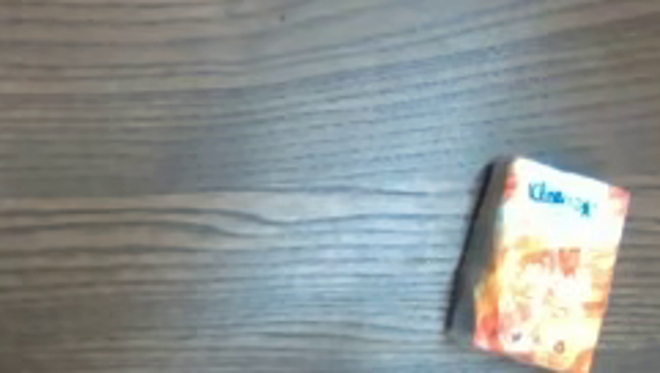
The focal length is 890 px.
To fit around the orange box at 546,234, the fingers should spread 5.6 cm.
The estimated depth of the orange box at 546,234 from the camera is 33.6 cm.
